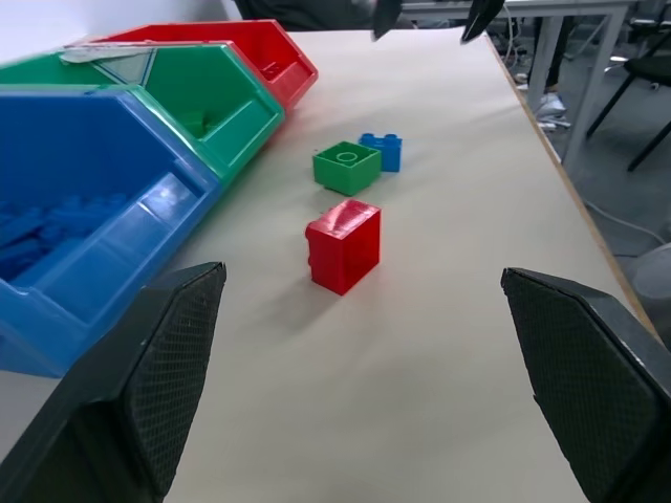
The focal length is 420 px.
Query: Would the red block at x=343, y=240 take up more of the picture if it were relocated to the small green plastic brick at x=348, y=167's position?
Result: no
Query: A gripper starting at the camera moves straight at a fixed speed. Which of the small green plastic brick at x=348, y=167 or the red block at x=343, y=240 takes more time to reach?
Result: the small green plastic brick
